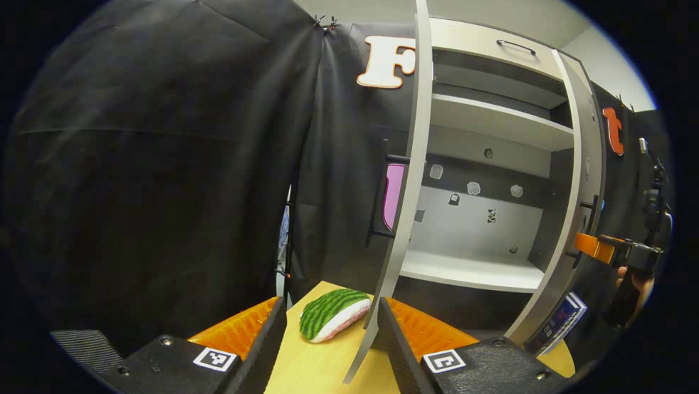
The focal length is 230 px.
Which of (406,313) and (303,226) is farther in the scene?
(303,226)

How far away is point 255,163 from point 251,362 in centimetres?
57.2

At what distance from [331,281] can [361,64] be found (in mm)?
989

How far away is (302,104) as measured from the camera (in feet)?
2.222

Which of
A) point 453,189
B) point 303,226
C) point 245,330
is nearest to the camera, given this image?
point 245,330

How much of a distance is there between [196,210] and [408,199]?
0.450 m

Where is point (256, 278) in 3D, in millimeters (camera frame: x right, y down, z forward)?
(-301, 302, 657)

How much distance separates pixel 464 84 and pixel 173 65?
78.8 cm

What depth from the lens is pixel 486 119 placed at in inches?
18.56

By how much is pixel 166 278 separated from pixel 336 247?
2.027 feet

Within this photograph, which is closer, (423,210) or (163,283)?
(163,283)

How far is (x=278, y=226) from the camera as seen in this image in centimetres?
71.8

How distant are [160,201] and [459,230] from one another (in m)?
0.822

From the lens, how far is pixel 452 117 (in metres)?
0.543

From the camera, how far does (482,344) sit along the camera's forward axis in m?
0.063

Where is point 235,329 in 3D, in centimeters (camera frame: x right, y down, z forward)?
(-5.5, 7.5, 8.4)

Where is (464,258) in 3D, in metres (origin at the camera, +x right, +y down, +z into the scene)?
(0.334, 0.199, 0.576)

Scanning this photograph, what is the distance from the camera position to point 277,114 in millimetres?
594

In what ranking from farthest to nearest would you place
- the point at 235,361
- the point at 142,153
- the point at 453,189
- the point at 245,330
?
the point at 453,189
the point at 142,153
the point at 245,330
the point at 235,361

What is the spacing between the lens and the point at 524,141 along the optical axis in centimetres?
53.8

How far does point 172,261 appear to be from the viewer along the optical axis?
374 millimetres

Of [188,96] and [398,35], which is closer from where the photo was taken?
[188,96]

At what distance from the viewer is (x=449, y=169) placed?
675mm
